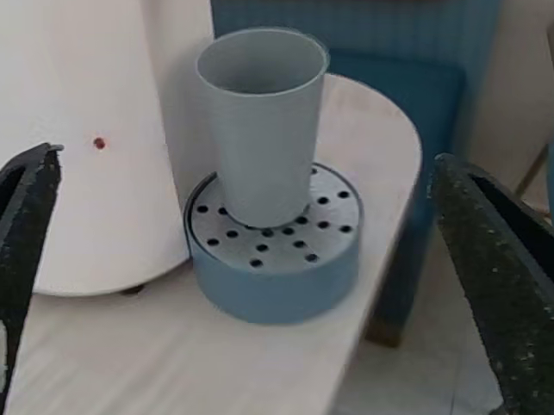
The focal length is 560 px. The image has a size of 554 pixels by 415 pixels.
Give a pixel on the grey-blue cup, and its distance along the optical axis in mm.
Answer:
(263,126), 323 mm

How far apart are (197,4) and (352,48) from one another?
95.3cm

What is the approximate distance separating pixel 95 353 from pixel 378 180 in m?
0.282

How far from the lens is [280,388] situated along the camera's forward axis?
0.351 metres

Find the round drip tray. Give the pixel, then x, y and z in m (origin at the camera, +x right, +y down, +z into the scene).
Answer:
(273, 256), at (-0.003, 0.031, 0.372)

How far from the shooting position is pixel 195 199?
40.8 centimetres

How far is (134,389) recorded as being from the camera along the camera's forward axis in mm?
351

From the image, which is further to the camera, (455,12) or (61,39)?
(455,12)

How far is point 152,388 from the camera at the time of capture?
0.352 meters

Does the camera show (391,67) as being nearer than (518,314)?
No

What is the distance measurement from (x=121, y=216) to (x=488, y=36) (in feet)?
3.374

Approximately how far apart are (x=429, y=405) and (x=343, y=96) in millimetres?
739

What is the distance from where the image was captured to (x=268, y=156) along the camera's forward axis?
34.2cm

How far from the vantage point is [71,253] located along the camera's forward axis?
0.369 m

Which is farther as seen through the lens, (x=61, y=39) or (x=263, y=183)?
(x=263, y=183)

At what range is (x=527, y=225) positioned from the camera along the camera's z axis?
0.111 meters

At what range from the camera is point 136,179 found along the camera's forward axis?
348mm

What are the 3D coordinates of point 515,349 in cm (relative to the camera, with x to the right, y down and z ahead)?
(3.9, 2.3, 10.1)

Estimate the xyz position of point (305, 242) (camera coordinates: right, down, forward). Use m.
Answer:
(0.018, 0.022, 0.380)
